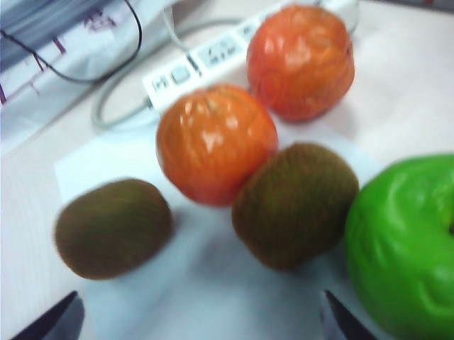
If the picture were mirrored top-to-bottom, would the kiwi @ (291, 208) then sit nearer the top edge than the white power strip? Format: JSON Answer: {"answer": "yes"}
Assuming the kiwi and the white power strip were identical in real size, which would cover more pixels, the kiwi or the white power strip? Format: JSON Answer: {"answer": "the kiwi"}
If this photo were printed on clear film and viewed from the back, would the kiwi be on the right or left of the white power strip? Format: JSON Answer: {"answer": "left"}
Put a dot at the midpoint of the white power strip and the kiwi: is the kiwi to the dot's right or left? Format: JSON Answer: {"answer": "right"}
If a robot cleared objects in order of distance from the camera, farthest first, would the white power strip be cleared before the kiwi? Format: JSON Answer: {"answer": "yes"}
